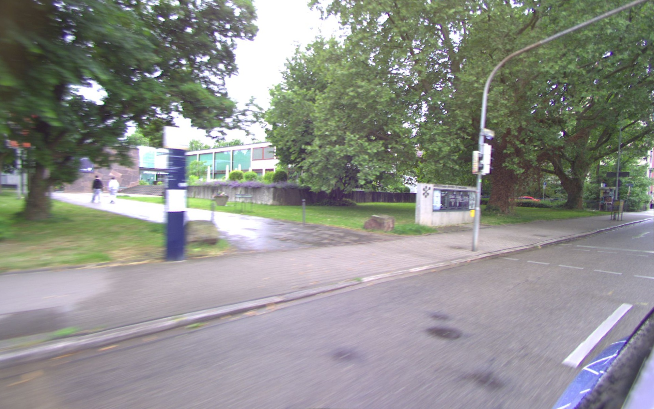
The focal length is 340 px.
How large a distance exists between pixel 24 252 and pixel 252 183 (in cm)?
2332

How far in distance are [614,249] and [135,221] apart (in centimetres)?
1593

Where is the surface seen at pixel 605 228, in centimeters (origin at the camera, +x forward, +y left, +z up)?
(1814, -1516, -145)

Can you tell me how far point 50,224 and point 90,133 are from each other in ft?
10.0

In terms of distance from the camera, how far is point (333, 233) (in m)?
11.7

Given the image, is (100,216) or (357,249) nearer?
(357,249)

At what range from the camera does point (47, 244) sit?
22.7ft

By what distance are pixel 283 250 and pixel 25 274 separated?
4815 mm

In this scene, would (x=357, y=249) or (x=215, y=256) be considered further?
(x=357, y=249)

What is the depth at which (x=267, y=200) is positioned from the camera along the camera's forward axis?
27.8 m

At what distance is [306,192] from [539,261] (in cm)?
2291

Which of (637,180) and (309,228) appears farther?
(637,180)

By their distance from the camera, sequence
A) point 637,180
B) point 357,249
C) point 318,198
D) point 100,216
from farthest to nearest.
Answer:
point 637,180
point 318,198
point 100,216
point 357,249

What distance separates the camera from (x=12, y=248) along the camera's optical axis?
6429 mm

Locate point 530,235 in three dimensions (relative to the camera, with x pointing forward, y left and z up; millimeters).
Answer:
(13822, -8506, -1345)

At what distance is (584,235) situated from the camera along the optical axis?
610 inches

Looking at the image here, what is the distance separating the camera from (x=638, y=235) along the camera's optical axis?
1573 centimetres

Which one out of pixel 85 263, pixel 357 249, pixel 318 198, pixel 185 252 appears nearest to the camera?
pixel 85 263

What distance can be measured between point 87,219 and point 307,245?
26.4ft

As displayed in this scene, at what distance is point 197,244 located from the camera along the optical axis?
303 inches

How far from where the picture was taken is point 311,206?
26.4 meters

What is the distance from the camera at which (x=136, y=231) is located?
30.3 feet

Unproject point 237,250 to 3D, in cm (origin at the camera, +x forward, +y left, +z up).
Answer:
(794, 200, -113)
